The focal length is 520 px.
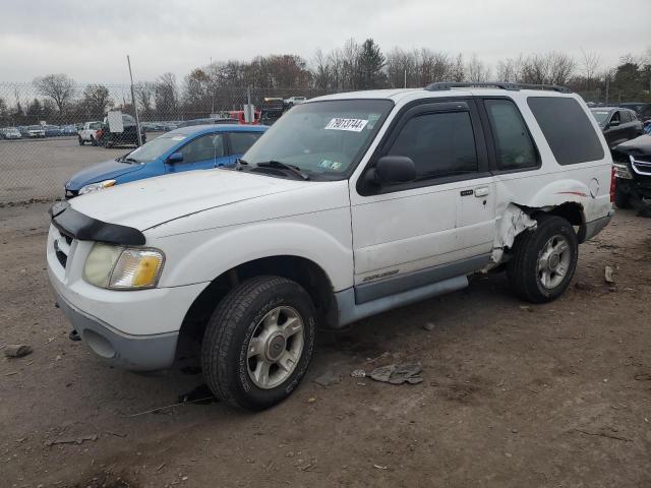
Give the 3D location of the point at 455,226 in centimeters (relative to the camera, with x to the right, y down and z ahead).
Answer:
(99, -14, 397)

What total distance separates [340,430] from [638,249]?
5634 millimetres

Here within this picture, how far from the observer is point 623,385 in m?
3.43

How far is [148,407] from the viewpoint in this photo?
3375 mm

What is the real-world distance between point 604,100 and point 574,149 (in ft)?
98.9

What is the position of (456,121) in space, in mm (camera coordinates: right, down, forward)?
(1010, -947, 4035)

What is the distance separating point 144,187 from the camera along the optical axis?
11.9 ft

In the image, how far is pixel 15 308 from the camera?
4.96 meters

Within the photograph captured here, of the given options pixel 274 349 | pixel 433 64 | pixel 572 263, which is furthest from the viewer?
pixel 433 64

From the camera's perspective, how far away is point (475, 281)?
5.66m

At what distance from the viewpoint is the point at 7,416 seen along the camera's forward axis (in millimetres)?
3266

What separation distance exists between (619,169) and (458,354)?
22.7 feet

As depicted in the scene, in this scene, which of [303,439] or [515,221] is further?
[515,221]

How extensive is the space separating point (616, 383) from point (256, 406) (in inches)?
93.1

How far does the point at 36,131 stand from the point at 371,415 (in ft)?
60.4

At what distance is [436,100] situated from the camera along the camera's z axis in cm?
396

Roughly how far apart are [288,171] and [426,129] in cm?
109

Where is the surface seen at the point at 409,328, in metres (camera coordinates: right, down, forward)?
(0.71, 0.72, 4.44)

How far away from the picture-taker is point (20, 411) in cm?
332

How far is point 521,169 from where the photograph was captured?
14.4 ft

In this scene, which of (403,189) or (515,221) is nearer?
(403,189)

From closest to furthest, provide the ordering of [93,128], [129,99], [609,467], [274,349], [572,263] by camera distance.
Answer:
1. [609,467]
2. [274,349]
3. [572,263]
4. [129,99]
5. [93,128]

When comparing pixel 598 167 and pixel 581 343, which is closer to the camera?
pixel 581 343
